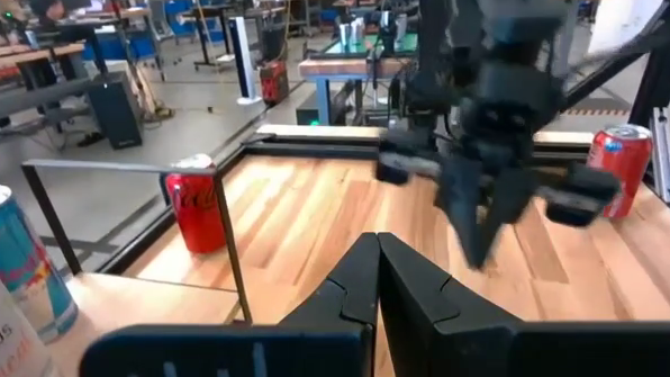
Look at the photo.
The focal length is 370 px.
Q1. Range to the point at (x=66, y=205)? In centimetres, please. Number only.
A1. 256.2

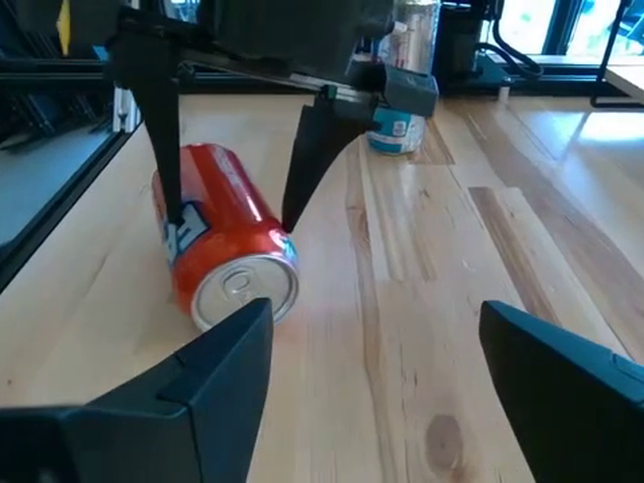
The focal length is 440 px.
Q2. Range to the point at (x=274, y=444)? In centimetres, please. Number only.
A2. 19.3

